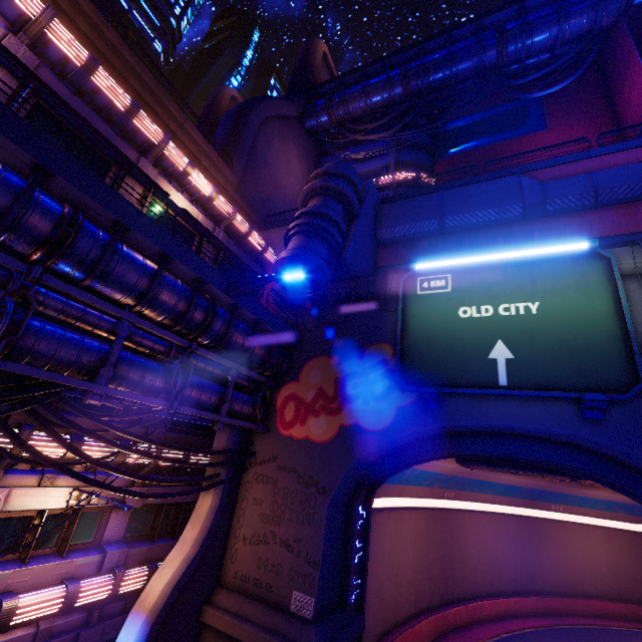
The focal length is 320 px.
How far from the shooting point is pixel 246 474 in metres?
15.1

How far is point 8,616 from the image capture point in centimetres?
952

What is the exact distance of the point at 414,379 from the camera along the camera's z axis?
12.9 m

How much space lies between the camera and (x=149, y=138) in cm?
1501

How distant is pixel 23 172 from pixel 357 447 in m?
13.7

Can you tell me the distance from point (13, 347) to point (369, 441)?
38.5ft

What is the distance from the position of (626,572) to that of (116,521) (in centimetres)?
4797

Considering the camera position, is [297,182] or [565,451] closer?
[565,451]

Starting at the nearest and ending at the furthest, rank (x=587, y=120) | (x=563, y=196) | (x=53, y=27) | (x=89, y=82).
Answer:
(x=53, y=27) → (x=89, y=82) → (x=563, y=196) → (x=587, y=120)

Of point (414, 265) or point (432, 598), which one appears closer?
point (414, 265)

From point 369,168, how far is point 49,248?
32.7 meters

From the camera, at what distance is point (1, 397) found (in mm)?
7309

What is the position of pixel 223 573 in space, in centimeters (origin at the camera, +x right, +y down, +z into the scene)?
(-417, 1076, 1369)

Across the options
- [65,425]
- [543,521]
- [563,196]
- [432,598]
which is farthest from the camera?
[543,521]

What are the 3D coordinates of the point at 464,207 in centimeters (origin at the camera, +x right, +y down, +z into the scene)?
(795, -628, 1772)

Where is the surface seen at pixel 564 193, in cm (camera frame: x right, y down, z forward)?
(1184, -623, 1562)

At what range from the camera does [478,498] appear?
29.3 m

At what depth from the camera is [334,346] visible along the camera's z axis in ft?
52.3

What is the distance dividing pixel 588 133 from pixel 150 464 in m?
38.3

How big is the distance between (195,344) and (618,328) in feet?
47.8

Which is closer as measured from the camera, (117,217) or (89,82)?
(117,217)

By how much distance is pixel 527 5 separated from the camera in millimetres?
26531

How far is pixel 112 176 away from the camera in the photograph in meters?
14.2
